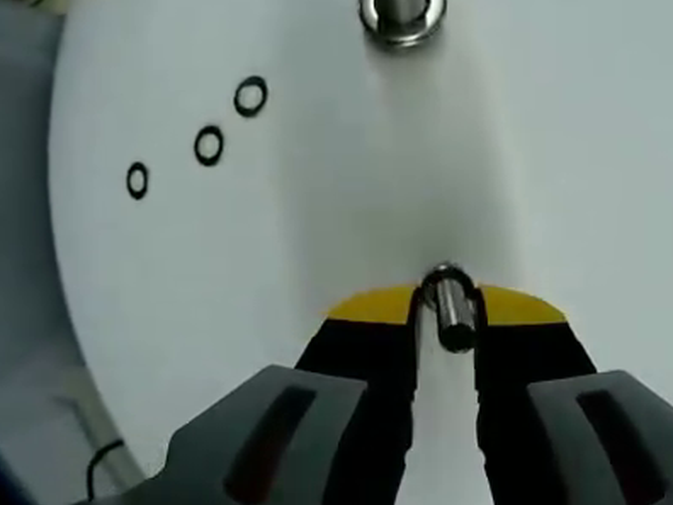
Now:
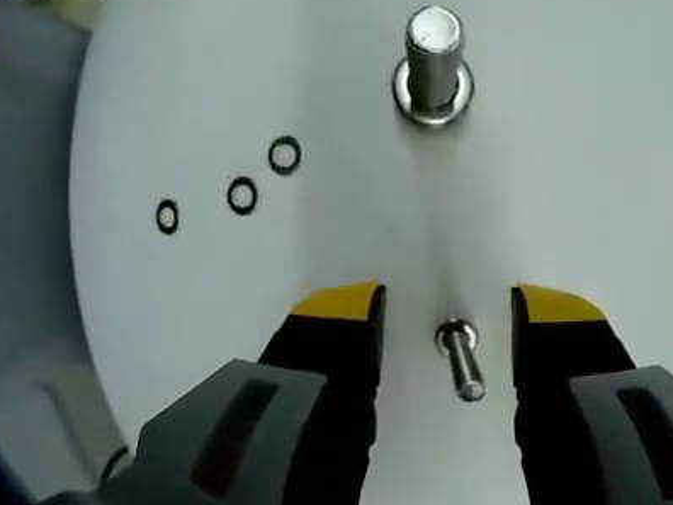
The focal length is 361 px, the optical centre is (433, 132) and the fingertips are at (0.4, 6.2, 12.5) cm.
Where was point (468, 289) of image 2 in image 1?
[454, 229]
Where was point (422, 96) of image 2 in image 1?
[389, 9]
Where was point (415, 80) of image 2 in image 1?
out of view
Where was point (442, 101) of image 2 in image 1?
[412, 15]
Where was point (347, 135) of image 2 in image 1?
[315, 67]
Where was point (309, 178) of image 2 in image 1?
[277, 117]
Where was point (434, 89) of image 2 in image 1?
out of view
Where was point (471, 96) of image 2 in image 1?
[444, 11]
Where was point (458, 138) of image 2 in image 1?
[432, 56]
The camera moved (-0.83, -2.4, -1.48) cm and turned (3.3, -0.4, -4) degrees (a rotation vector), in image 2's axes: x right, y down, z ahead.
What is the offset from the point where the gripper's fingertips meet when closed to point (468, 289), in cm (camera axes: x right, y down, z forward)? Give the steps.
In image 1: (454, 229)
Lens distortion: too large to triangulate
Depth ≈ 15.0 cm
Right of the camera ≈ 1.6 cm
Down from the camera ≈ 7.0 cm
From the fingertips = (right, down, depth) - fingertips = (1.6, 7.0, 15.0) - (0.4, 6.2, 12.5) = (1.2, 0.8, 2.5) cm
Would closing now pinch that exact spot? no
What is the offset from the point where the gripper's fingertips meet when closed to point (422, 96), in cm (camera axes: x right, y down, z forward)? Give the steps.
In image 1: (389, 9)
Lens distortion: small
Corrected for the turn = (389, 9) rotated by (-3.3, 0.4, 4) degrees = (400, 29)
Disparity in y = 29 - 96 = -67 px
Pixels from centre = 29 - 132 = -103 px
Depth = (focal length · move down - pixels from centre · move ahead) / disparity = (361 · (-2.4) - (-103) · (-1.48)) / (-67) = (-866.4 - 152.44) / (-67) = -1018.84 / (-67) = 15.2 cm
Right of the camera = (x - centre x) · depth / focal length = (422 - 433) · 15.2 / 361 = -0.5 cm
Down from the camera = (y - centre y) · depth / focal length = (96 - 132) · 15.2 / 361 = -1.5 cm
From the fingertips = (right, down, depth) - fingertips = (-0.5, -1.5, 15.2) - (0.4, 6.2, 12.5) = (-0.9, -7.7, 2.7) cm
Would closing now pinch that exact spot? no
